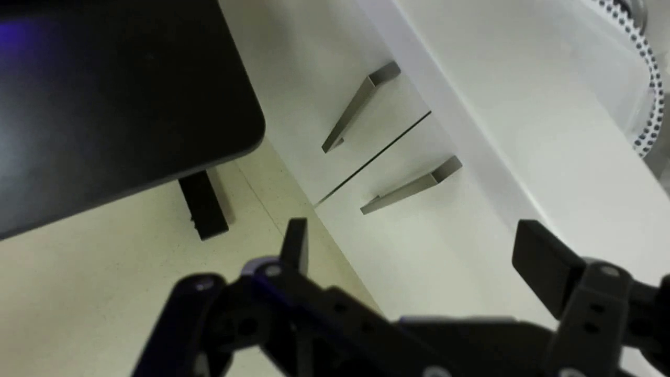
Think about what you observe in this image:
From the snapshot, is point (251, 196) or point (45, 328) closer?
point (45, 328)

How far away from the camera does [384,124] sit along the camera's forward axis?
0.435m

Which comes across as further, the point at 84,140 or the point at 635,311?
the point at 84,140

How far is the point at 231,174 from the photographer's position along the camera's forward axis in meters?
1.125

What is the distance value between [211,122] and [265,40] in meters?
0.415

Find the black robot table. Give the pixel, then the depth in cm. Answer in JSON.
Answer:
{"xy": [120, 104], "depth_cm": 27.5}

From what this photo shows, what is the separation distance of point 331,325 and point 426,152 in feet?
1.061

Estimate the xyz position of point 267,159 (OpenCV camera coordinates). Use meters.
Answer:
(-0.215, -0.092, 1.166)

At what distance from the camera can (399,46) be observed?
1.006 feet

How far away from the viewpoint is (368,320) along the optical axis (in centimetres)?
8.7

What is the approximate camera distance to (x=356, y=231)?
0.851m

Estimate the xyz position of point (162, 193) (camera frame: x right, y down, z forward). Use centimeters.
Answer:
(-46.1, 0.9, 100.8)

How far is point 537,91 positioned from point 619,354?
10.11 inches

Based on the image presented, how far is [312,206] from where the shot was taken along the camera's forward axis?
1.174 meters

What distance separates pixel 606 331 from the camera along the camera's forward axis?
8.4 cm

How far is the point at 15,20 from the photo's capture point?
26.8 cm

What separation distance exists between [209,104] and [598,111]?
299mm

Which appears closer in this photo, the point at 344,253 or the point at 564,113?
the point at 564,113
